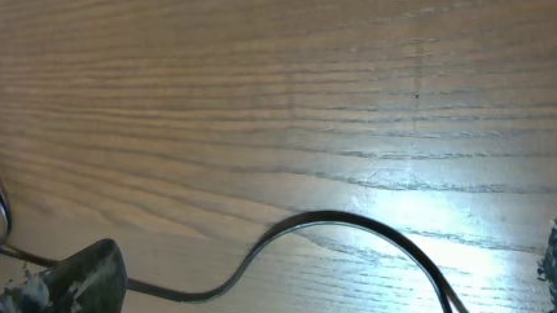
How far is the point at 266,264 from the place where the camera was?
0.278m

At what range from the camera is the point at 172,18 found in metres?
0.245

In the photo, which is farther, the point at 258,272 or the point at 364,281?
the point at 258,272

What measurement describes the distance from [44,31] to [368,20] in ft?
0.770

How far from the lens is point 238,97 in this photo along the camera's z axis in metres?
0.242

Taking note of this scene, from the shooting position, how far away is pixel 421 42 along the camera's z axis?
0.182m

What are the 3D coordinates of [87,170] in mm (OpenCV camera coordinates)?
(-143, 10, 335)

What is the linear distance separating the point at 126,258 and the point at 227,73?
0.190 m

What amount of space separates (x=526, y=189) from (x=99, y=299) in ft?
0.573

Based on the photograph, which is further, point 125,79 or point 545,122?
point 125,79

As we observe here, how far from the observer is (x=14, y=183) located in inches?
15.37

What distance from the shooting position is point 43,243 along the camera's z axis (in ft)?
1.324

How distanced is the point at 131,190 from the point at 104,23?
118 millimetres

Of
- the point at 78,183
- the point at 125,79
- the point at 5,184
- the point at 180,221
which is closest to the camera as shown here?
the point at 125,79

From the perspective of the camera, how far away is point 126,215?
33.0cm

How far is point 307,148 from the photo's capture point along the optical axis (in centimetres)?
23.1

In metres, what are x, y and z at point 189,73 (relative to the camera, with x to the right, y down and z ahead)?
(-0.052, -0.050, 0.253)

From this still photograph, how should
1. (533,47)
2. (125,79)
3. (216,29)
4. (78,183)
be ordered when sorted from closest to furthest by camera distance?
1. (533,47)
2. (216,29)
3. (125,79)
4. (78,183)

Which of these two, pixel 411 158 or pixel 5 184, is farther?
pixel 5 184

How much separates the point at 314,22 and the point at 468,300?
6.48 inches

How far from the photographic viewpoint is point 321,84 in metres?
0.214

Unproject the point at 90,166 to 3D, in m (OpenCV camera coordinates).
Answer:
(-0.140, 0.007, 0.331)

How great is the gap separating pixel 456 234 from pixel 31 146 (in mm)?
328
